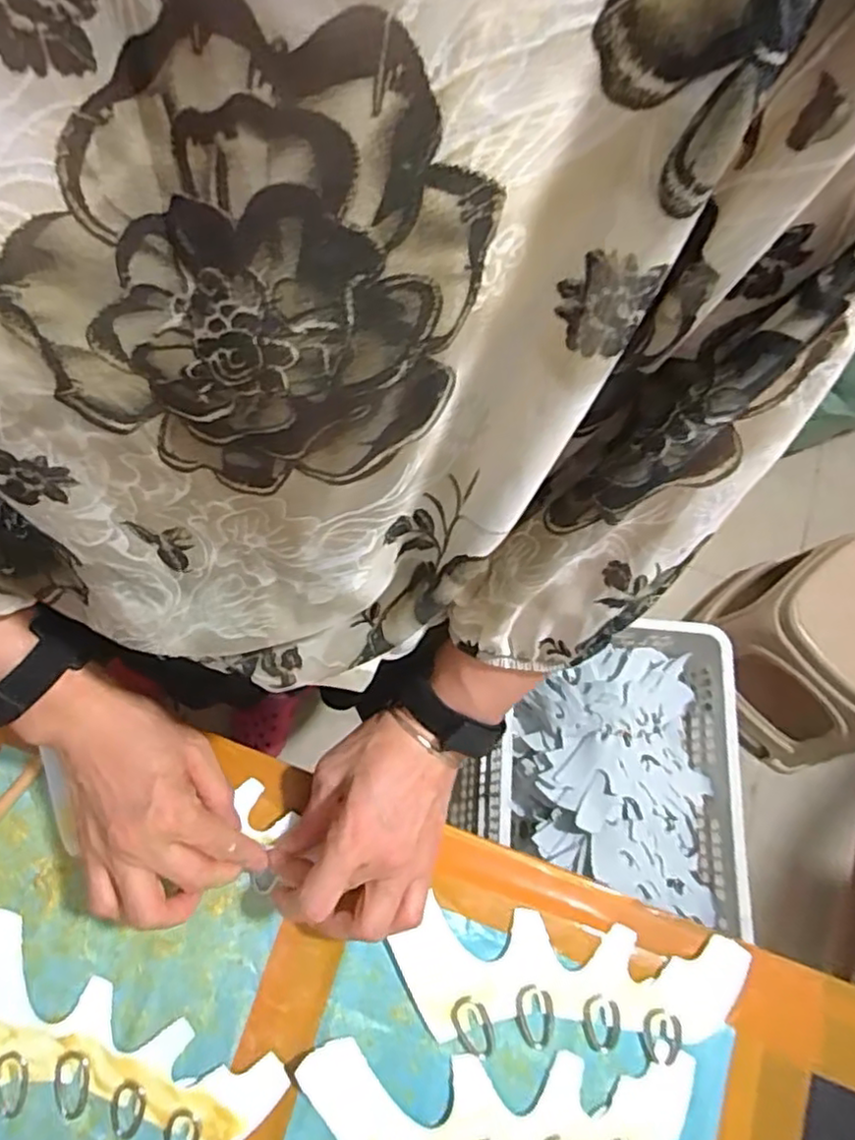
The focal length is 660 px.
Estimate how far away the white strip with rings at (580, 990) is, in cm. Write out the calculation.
Edge pixels: (386, 941), (744, 983)
Real size ≈ 21.2 cm
Size in pixels = √((744 - 386)² + (983 - 941)²) = 360 px
Distance = focal length × real size / size in pixels = 660 × 21.2 / 360 = 38.9 cm
